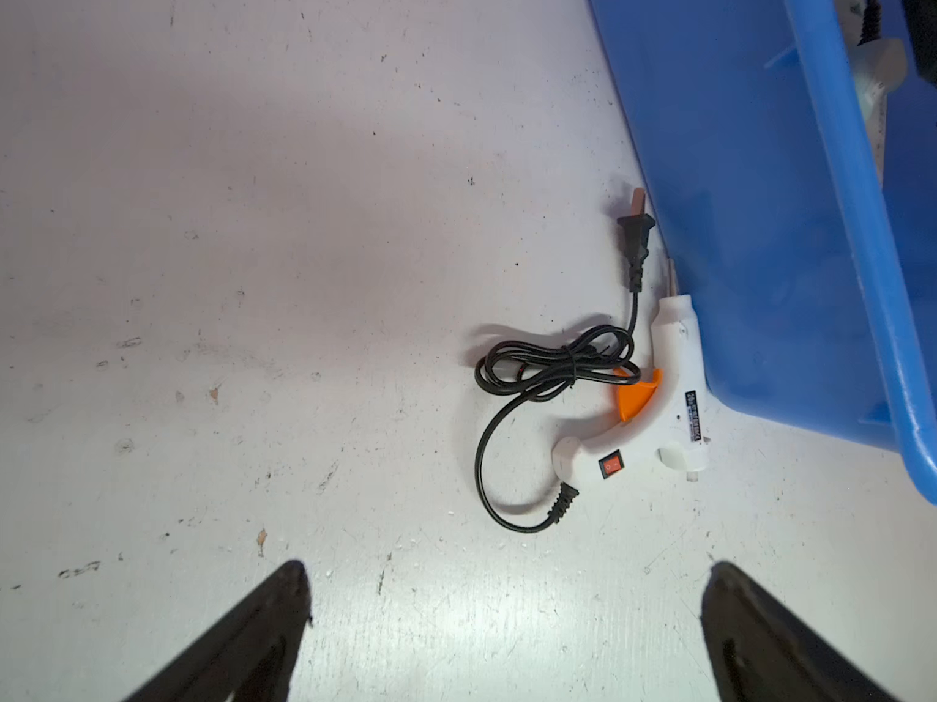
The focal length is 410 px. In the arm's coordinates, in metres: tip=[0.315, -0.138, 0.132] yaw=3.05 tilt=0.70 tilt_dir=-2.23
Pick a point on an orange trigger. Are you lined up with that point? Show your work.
Orange trigger: at (634, 396)
Spot straight below the gripper: (408, 486)
Offset right in the image ≈ 0.132 m
Offset up in the image ≈ 0.040 m
Image right, in the arm's axes = (cos(yaw), sin(yaw)) = (cos(3.05), sin(3.05)) = (-0.996, 0.091)
Image up, in the arm's axes = (-sin(yaw), cos(yaw)) = (-0.091, -0.996)
Move = offset right × image right + offset up × image up = 0.132 × (-0.996, 0.091) + 0.040 × (-0.091, -0.996) = (-0.135, -0.028) m
Goal = tip + move = (0.315, -0.138) + (-0.135, -0.028) = (0.180, -0.166) m
Distance to move = √((-0.135)² + (-0.028)²) = 0.138 m
Lined up (within 0.02 m)? 0.138 ≥ 0.02, so no
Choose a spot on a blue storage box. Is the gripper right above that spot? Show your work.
Blue storage box: at (896, 317)
Spot straight below the gripper: (408, 486)
Offset right in the image ≈ 0.167 m
Offset up in the image ≈ 0.069 m
Image right, in the arm's axes = (cos(yaw), sin(yaw)) = (cos(3.05), sin(3.05)) = (-0.996, 0.091)
Image up, in the arm's axes = (-sin(yaw), cos(yaw)) = (-0.091, -0.996)
Move = offset right × image right + offset up × image up = 0.167 × (-0.996, 0.091) + 0.069 × (-0.091, -0.996) = (-0.173, -0.054) m
Goal = tip + move = (0.315, -0.138) + (-0.173, -0.054) = (0.142, -0.192) m
Distance to move = √((-0.173)² + (-0.054)²) = 0.181 m
Lined up (within 0.02 m)? 0.181 ≥ 0.02, so no
